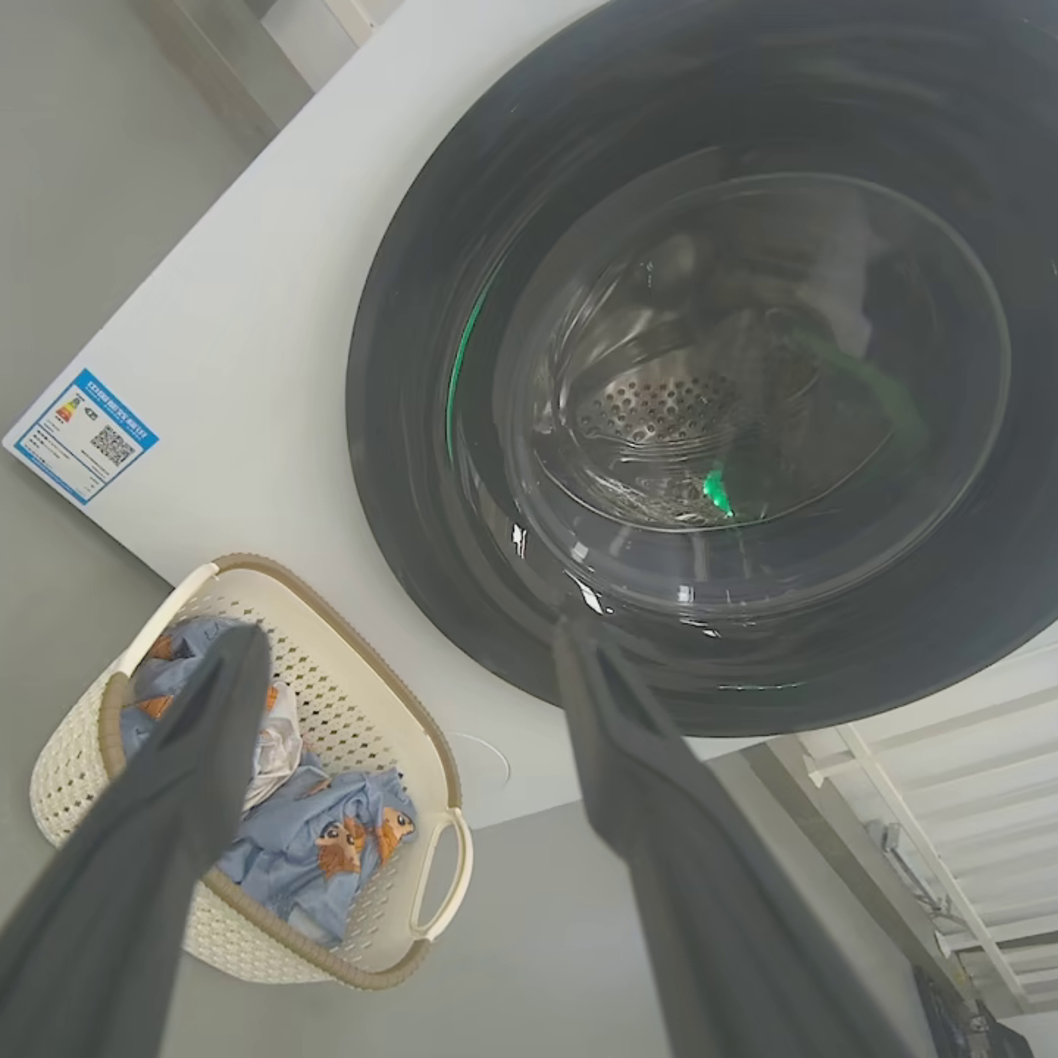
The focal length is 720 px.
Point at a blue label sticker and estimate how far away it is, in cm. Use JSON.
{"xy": [88, 438], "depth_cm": 49.8}
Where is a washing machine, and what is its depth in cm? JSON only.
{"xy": [742, 325], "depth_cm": 43.5}
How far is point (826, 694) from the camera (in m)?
0.496
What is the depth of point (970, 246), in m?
0.359
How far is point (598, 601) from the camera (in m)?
0.515
